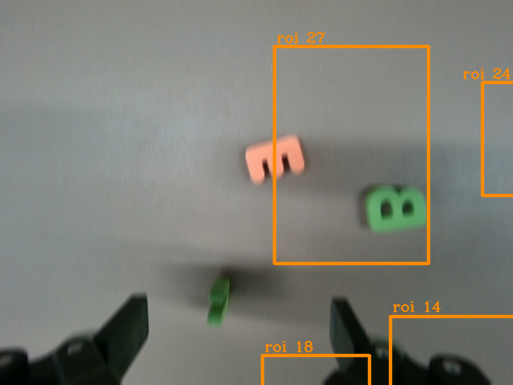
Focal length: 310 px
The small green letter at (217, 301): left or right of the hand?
left
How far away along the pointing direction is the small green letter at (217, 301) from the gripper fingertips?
~1.3 centimetres
